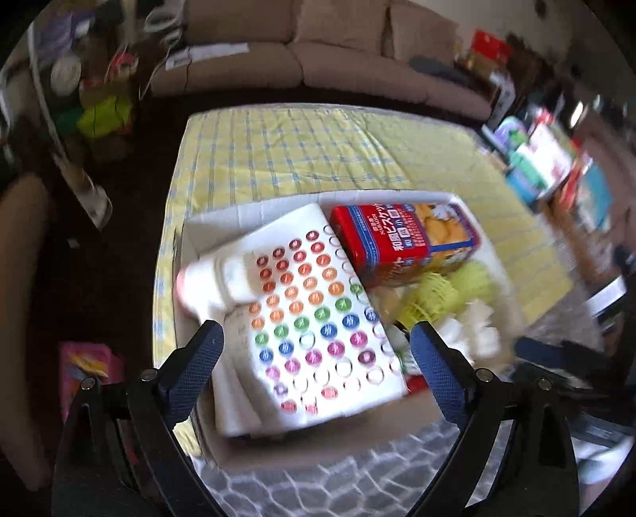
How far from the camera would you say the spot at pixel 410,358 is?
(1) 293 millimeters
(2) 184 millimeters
(2) 184 millimeters

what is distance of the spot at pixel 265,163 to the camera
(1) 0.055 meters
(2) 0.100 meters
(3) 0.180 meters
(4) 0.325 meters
(4) 0.325 meters

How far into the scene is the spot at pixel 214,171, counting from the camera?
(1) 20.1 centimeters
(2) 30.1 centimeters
(2) 30.1 centimeters

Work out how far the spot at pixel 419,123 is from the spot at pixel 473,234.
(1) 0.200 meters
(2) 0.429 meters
(2) 0.429 meters

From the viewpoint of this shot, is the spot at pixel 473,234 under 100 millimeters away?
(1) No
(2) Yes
(1) No

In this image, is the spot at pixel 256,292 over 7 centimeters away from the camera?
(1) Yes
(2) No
(1) Yes

